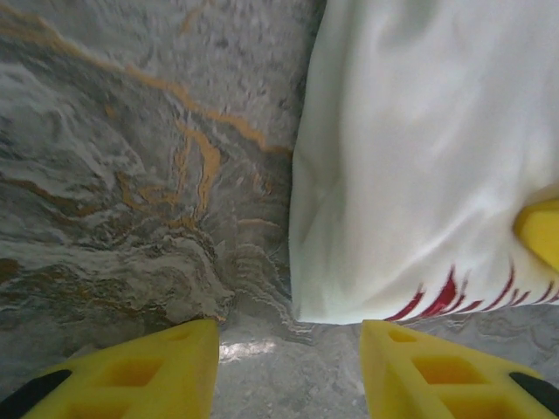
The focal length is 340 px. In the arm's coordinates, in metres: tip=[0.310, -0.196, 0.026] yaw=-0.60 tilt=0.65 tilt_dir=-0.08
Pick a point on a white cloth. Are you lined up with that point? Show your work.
White cloth: at (428, 141)
Going straight down, the gripper lands at: (265, 320)
Offset right in the picture ≈ 0.047 m
Offset up in the picture ≈ 0.053 m
Picture right, in the arm's axes = (cos(yaw), sin(yaw)) = (cos(-0.60), sin(-0.60)) = (0.825, -0.565)
Picture up, in the arm's axes = (-sin(yaw), cos(yaw)) = (0.565, 0.825)
Move = offset right * picture right + offset up * picture up = 0.047 * (0.825, -0.565) + 0.053 * (0.565, 0.825) = (0.069, 0.017) m
Goal = tip + move = (0.310, -0.196) + (0.069, 0.017) = (0.379, -0.179) m
Distance to move = sqrt(0.069^2 + 0.017^2) = 0.071 m
Lined up (within 0.02 m)? 0.071 >= 0.02, so no
